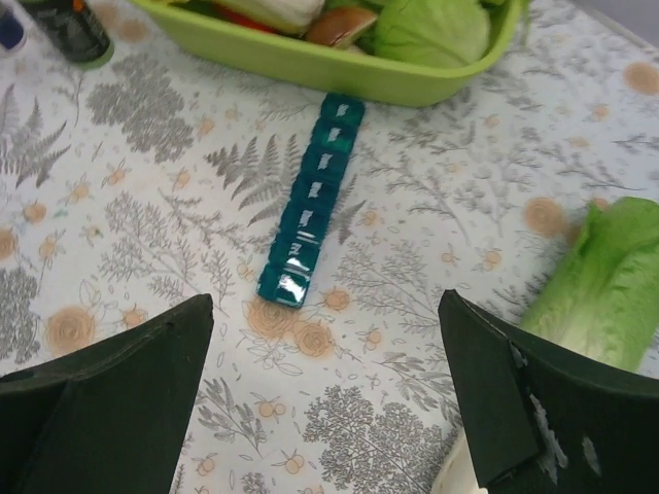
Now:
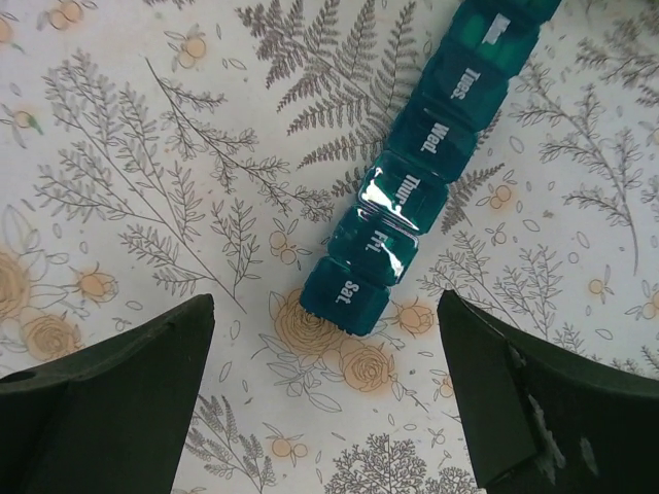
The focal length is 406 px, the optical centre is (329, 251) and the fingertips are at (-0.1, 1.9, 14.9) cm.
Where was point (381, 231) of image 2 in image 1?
[295, 242]
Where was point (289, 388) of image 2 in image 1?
[264, 363]
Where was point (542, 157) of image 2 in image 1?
[387, 192]
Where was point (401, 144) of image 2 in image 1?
[296, 197]
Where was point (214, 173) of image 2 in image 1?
[200, 238]
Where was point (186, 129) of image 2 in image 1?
[182, 218]
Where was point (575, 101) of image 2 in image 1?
[396, 160]
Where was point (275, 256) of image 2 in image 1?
[242, 279]
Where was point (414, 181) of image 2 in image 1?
[309, 212]
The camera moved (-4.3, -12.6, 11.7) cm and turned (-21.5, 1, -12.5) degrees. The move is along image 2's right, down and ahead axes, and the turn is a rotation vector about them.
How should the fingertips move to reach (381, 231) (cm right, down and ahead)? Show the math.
In image 1: (295, 242)
Lens distortion: small
Corrected for the turn = (295, 242) rotated by (21.5, -1, 12.5) degrees = (305, 73)
Disparity in y = 73 - 231 = -158 px
Pixels from centre = 73 - 251 = -178 px
Depth = (focal length · move down - pixels from centre · move ahead) / disparity = (406 · (-12.6) - (-178) · 11.7) / (-158) = (-5115.6 - (-2082.6)) / (-158) = -3033 / (-158) = 19.2 cm
Right of the camera = (x - centre x) · depth / focal length = (381 - 329) · 19.2 / 406 = 2.5 cm
Down from the camera = (y - centre y) · depth / focal length = (231 - 251) · 19.2 / 406 = -0.9 cm
From the fingertips = (right, down, depth) - fingertips = (2.5, -0.9, 19.2) - (-0.1, 1.9, 14.9) = (2.6, -2.8, 4.3) cm
Between the fingers? no
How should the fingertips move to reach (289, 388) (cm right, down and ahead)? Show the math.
In image 1: (264, 363)
Lens distortion: small
Corrected for the turn = (264, 363) rotated by (21.5, -1, 12.5) degrees = (253, 192)
Disparity in y = 192 - 388 = -196 px
Pixels from centre = 192 - 251 = -59 px
Depth = (focal length · move down - pixels from centre · move ahead) / disparity = (406 · (-12.6) - (-59) · 11.7) / (-196) = (-5115.6 - (-690.3)) / (-196) = -4425.3 / (-196) = 22.6 cm
Right of the camera = (x - centre x) · depth / focal length = (289 - 329) · 22.6 / 406 = -2.2 cm
Down from the camera = (y - centre y) · depth / focal length = (388 - 251) · 22.6 / 406 = 7.6 cm
From the fingertips = (right, down, depth) - fingertips = (-2.2, 7.6, 22.6) - (-0.1, 1.9, 14.9) = (-2.1, 5.7, 7.7) cm
Between the fingers? no
